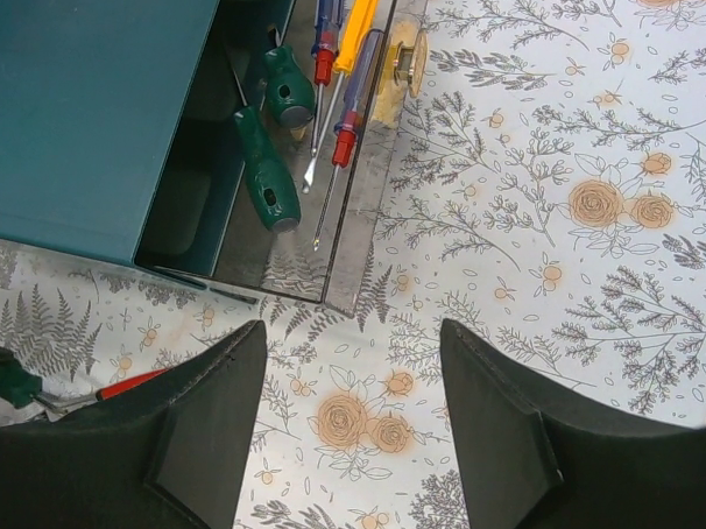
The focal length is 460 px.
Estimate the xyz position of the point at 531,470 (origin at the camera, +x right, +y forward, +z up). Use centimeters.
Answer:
(2.8, 7.1, -3.2)

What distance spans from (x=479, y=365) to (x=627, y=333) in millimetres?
288

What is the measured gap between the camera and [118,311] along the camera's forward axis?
17.26 inches

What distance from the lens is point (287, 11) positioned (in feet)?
1.196

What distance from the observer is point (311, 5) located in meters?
0.368

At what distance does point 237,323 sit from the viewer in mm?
406

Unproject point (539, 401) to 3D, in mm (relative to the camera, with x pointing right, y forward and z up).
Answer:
(33, 81, -24)

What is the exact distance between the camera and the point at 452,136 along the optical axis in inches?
15.70

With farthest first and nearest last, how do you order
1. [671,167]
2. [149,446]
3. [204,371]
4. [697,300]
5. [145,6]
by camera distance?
[671,167] > [697,300] > [145,6] > [204,371] > [149,446]

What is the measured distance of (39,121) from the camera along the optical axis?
297 mm

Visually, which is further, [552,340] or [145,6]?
[552,340]

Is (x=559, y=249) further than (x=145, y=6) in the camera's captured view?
Yes

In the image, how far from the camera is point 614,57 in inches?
15.00

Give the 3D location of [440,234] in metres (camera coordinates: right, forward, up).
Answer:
(0.073, 0.381, 0.025)

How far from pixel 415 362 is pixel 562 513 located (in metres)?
0.302

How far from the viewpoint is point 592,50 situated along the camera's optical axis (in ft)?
1.271

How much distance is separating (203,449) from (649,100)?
42.1 centimetres

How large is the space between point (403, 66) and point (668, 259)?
0.789ft

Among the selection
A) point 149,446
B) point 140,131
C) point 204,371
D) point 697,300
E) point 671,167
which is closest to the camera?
point 149,446

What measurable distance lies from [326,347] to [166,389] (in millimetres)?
297

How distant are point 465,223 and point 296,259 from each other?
149 mm

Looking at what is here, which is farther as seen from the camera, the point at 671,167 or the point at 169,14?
the point at 671,167

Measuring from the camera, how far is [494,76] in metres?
0.403
